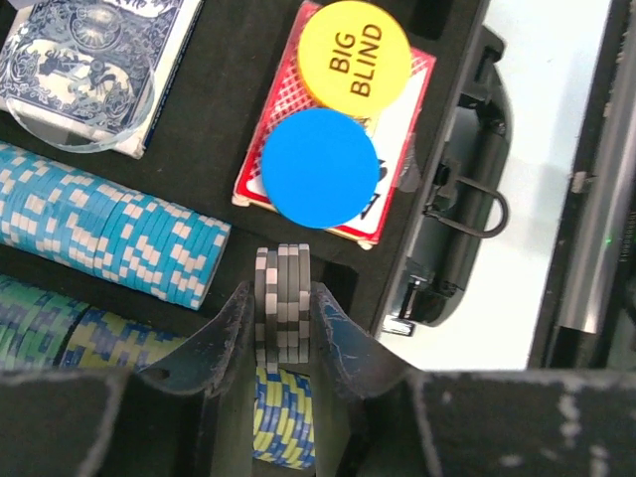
the surface at x=460, y=282 distance to camera: 0.24 m
camera depth of the surface at x=277, y=348: 0.13 m
estimated 3D distance, the surface at x=140, y=344 to the surface at x=277, y=348: 0.07 m
distance camera to the surface at x=140, y=344: 0.17 m
